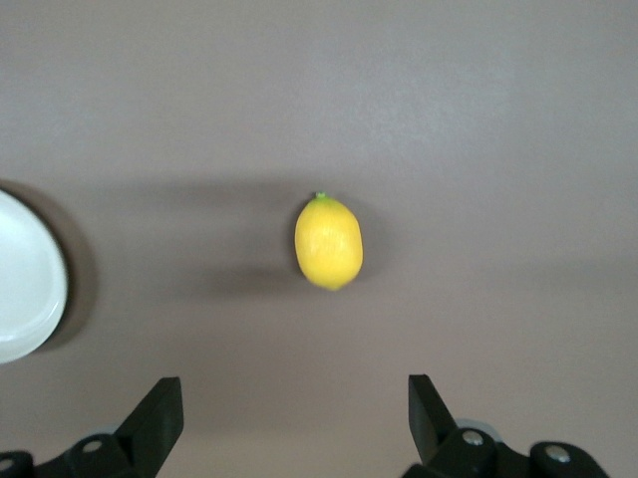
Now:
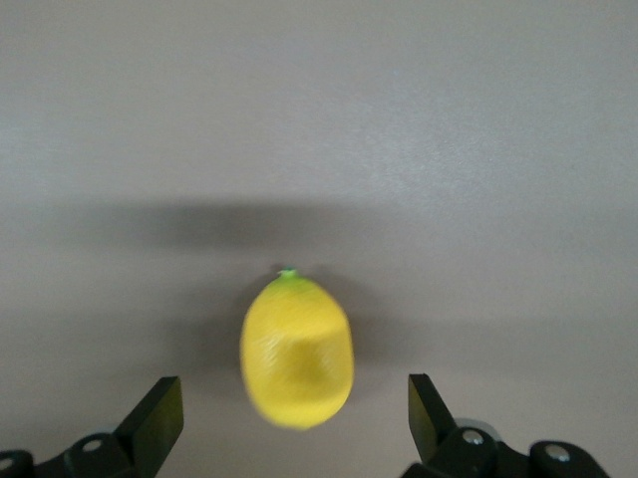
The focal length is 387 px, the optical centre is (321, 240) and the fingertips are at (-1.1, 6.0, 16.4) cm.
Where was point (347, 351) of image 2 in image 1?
[358, 241]
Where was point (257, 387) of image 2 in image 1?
[305, 261]
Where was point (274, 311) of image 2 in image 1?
[314, 216]
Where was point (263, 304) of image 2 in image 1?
[307, 212]
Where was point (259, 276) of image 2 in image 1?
[302, 200]
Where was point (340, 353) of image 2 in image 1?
[355, 240]
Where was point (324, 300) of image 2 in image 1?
[344, 210]
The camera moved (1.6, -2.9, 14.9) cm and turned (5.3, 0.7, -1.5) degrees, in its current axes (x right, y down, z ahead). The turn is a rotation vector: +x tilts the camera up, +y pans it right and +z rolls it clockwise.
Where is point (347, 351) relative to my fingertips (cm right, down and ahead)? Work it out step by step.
In image 1: (358, 241)
Lens distortion: small
With the camera's turn undone = (358, 241) rotated by (-5.3, -0.7, 1.5) degrees = (353, 278)
Disparity in y = 278 - 351 = -73 px
Pixels from centre = 278 - 240 = 38 px
Depth = (focal length · move down - pixels from centre · move ahead) / disparity = (387 · (-2.9) - 38 · 14.9) / (-73) = (-1122.3 - 566.2) / (-73) = -1688.5 / (-73) = 23.1 cm
Right of the camera = (x - centre x) · depth / focal length = (347 - 321) · 23.1 / 387 = 1.6 cm
Down from the camera = (y - centre y) · depth / focal length = (351 - 240) · 23.1 / 387 = 6.6 cm
From the fingertips = (right, down, depth) - fingertips = (1.6, 6.6, 23.1) - (-1.1, 6.0, 16.4) = (2.7, 0.6, 6.7) cm
Is that point where the fingertips would close? no
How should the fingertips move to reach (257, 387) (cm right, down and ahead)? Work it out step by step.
In image 1: (305, 261)
Lens distortion: small
With the camera's turn undone = (305, 261) rotated by (-5.3, -0.7, 1.5) degrees = (299, 297)
Disparity in y = 297 - 387 = -90 px
Pixels from centre = 297 - 240 = 57 px
Depth = (focal length · move down - pixels from centre · move ahead) / disparity = (387 · (-2.9) - 57 · 14.9) / (-90) = (-1122.3 - 849.3) / (-90) = -1971.6 / (-90) = 21.9 cm
Right of the camera = (x - centre x) · depth / focal length = (257 - 321) · 21.9 / 387 = -3.6 cm
Down from the camera = (y - centre y) · depth / focal length = (387 - 240) · 21.9 / 387 = 8.3 cm
From the fingertips = (right, down, depth) - fingertips = (-3.6, 8.3, 21.9) - (-1.1, 6.0, 16.4) = (-2.5, 2.3, 5.5) cm
Is that point where the fingertips would close? no
